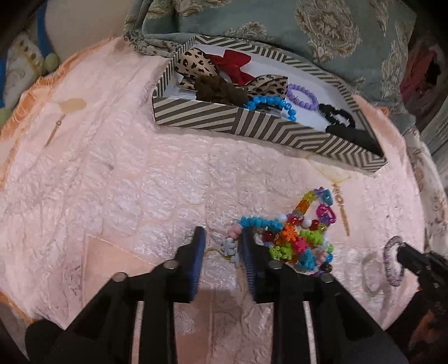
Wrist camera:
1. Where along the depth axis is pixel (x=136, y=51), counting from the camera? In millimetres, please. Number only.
236
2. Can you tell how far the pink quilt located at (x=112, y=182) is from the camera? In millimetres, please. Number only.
110
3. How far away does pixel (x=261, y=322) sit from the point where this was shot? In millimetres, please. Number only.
93
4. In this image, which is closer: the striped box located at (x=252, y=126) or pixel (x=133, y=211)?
pixel (x=133, y=211)
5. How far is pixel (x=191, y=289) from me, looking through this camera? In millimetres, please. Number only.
67
